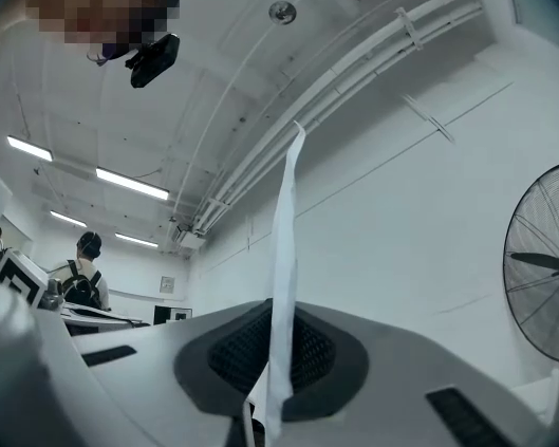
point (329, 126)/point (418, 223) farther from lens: Point (329, 126).
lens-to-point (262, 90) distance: 7 ft.
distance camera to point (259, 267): 7 ft.
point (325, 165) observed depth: 5 ft.
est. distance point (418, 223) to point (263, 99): 8 ft.
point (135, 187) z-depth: 6 ft.
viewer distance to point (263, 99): 7 ft.
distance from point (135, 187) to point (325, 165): 9 ft.
